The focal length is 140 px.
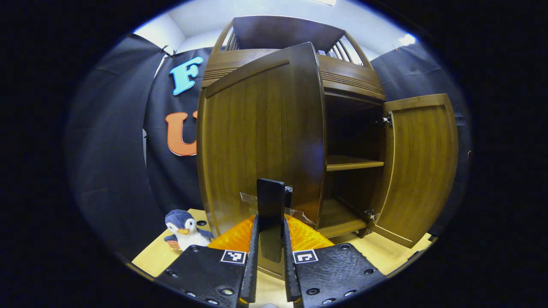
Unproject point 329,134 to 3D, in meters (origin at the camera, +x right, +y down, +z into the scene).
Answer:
(0.280, -0.118, 0.620)

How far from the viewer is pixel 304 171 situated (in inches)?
5.36

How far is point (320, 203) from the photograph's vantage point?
5.12 inches

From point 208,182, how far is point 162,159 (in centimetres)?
63.1

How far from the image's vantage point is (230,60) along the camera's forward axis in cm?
25.8

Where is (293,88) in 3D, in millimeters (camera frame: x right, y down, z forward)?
(23, -82, 130)

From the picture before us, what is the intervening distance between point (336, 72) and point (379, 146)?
28.6 cm

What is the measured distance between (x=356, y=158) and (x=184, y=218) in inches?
23.22

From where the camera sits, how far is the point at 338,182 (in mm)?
634

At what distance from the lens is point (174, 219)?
265 mm

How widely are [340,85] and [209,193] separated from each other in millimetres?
446

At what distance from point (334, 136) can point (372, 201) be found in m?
0.394

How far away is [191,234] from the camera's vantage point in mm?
296

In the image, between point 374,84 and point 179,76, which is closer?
point 374,84

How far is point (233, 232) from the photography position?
96 mm

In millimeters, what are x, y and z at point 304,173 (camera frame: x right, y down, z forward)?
(33, 21, 136)

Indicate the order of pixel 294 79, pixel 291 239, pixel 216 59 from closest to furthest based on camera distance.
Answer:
pixel 291 239
pixel 294 79
pixel 216 59

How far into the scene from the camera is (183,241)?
27.7cm

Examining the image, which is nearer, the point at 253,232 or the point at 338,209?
the point at 253,232

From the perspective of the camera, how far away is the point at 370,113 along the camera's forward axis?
1.202 ft

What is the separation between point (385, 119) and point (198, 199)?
0.988 metres

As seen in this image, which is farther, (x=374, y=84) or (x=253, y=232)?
(x=374, y=84)

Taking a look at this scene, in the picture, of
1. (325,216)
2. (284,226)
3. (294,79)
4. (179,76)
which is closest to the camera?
(284,226)
